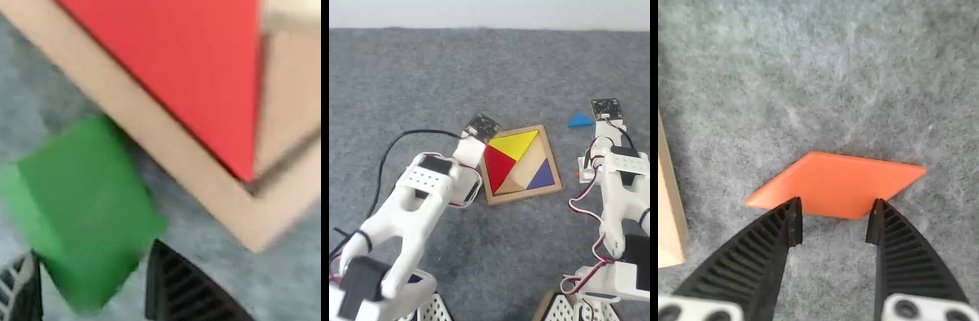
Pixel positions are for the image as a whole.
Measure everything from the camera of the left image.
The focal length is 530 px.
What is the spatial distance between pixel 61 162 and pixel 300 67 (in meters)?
0.054

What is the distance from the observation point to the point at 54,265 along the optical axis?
0.111 metres

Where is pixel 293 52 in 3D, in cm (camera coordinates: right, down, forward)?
(2.7, -2.2, 11.7)

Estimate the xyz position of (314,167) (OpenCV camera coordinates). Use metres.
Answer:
(0.034, 0.002, 0.123)

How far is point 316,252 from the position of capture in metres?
0.131

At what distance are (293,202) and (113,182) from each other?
4.1 centimetres

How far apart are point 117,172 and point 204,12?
0.124 feet

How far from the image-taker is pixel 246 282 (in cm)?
13.3

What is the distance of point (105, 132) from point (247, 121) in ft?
0.101

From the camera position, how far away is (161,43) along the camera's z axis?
0.115m

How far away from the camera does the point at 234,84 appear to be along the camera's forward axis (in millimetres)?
117

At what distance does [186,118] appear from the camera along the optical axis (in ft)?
0.389

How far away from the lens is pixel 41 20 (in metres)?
0.113

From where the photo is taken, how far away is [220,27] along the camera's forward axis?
0.114m
